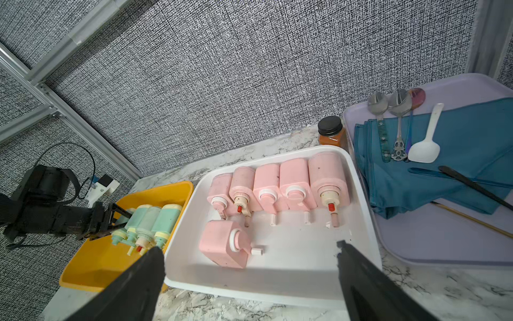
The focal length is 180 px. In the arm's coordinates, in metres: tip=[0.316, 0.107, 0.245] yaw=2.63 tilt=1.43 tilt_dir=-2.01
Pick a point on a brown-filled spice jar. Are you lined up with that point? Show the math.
Brown-filled spice jar: pixel (330, 131)
Where the gripper would land if lowered straight down: below the picture
Error right in the picture ≈ 0.106 m
Error up in the picture ≈ 0.256 m
Picture right, in the arm's axes = (cos(yaw), sin(yaw)) = (cos(2.63), sin(2.63)) = (-0.872, 0.490)
Picture up, in the arm's axes = (-sin(yaw), cos(yaw)) = (-0.490, -0.872)
Move = error right × picture right + error up × picture up = 0.106 × (-0.872, 0.490) + 0.256 × (-0.490, -0.872) = (-0.218, -0.171) m
Target = tip + move = (0.316, 0.107) + (-0.218, -0.171) = (0.098, -0.064) m
Length of the move = √((-0.218)² + (-0.171)²) = 0.277 m
Lined up (within 0.02 m)? 0.277 ≥ 0.02, so no
